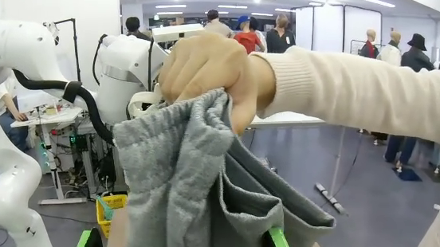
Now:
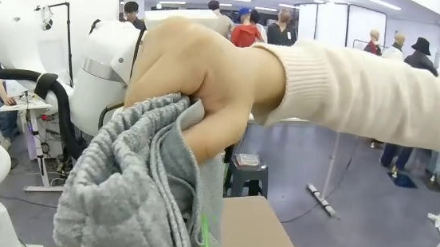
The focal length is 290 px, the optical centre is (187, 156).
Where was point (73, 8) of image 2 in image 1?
[78, 23]
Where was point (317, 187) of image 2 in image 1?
[325, 186]
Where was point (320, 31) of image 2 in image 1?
[317, 33]
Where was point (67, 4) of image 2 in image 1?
[73, 20]
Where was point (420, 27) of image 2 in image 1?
[415, 22]
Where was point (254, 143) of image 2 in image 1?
[261, 147]
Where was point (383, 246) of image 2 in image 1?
[392, 238]
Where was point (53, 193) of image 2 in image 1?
[67, 205]
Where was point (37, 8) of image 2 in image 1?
[44, 25]
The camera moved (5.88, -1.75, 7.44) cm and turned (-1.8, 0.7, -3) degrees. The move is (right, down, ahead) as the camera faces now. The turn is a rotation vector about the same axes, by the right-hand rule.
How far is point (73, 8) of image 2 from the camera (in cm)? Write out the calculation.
In image 1: (78, 23)
Lens distortion: too large to triangulate
Estimated depth ≈ 345.5 cm
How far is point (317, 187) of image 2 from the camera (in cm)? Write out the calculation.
In image 1: (325, 186)
Lens distortion: too large to triangulate
Estimated depth ≈ 261.9 cm
